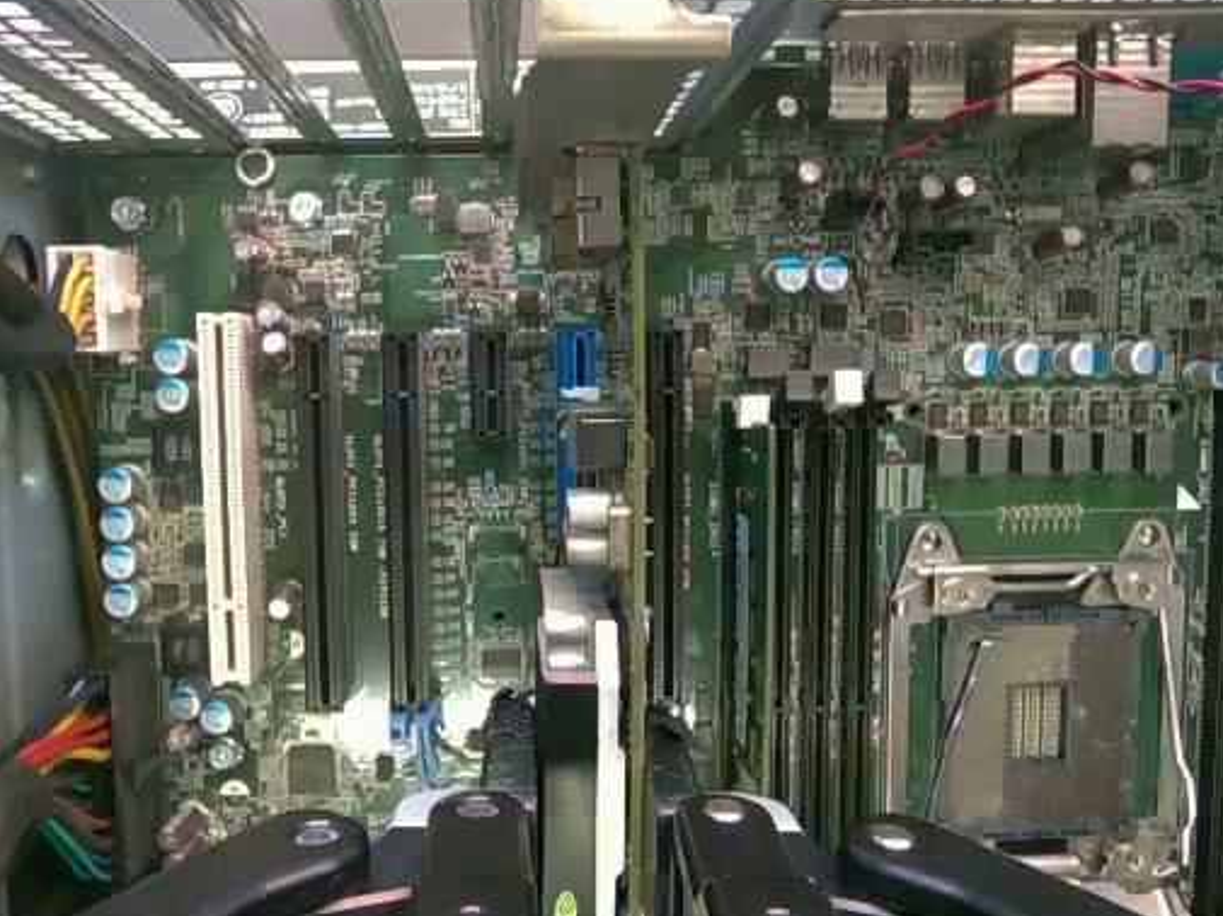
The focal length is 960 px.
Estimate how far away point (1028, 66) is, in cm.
20.1
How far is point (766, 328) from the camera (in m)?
0.23
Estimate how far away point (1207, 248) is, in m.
0.23
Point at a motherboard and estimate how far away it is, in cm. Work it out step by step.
Pixel: (933, 374)
Endpoints: (106, 471), (1210, 497)
Span in pixels = sqrt((1210 - 106)^2 + (497 - 471)^2) = 1104 px
Real span: about 27.0 cm
Distance = focal length * real span / span in pixels = 960 * 27.0 / 1104 = 23.5 cm
